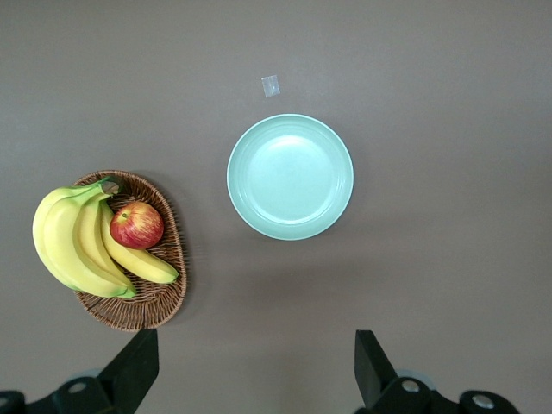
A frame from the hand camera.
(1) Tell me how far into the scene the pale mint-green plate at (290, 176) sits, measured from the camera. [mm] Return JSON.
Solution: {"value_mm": 541}
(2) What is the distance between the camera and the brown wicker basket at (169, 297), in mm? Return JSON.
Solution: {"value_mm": 576}
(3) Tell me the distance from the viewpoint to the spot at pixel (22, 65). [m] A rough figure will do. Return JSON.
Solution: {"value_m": 0.55}
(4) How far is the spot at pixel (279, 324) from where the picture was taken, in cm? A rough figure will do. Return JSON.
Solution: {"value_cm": 59}
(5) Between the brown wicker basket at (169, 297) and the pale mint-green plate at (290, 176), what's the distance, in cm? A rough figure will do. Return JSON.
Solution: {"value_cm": 29}
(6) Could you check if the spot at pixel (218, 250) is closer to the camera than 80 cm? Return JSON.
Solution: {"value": true}
